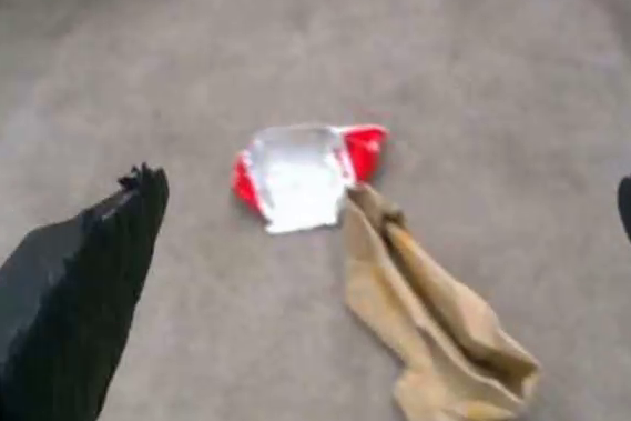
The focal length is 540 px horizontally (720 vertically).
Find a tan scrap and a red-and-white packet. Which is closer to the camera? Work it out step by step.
Tan scrap: pixel (431, 323), depth ~ 38.7 cm
Red-and-white packet: pixel (305, 173), depth ~ 52.2 cm
Compare the depths: 38.7 < 52.2
Answer: tan scrap
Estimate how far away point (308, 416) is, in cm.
39.7
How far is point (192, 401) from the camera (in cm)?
41.8
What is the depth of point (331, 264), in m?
0.48
